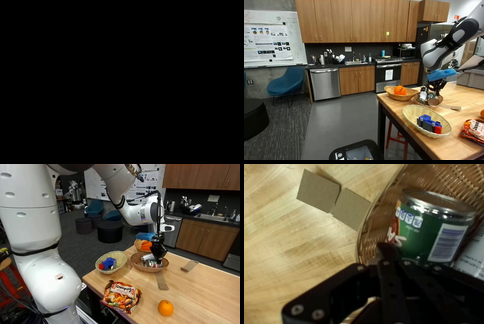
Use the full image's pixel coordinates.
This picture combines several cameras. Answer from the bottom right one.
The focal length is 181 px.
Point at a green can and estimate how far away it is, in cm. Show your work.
Position in the image: (418, 233)
Edge pixels: (395, 217), (462, 241)
Apparent span = sqrt((462 - 395)^2 + (241 - 217)^2) = 71 px
True span ≈ 6.0 cm
Depth = focal length * true span / apparent span = 181 * 6.0 / 71 = 15.3 cm
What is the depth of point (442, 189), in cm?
19.1
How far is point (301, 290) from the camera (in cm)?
32.8
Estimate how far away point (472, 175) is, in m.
0.178
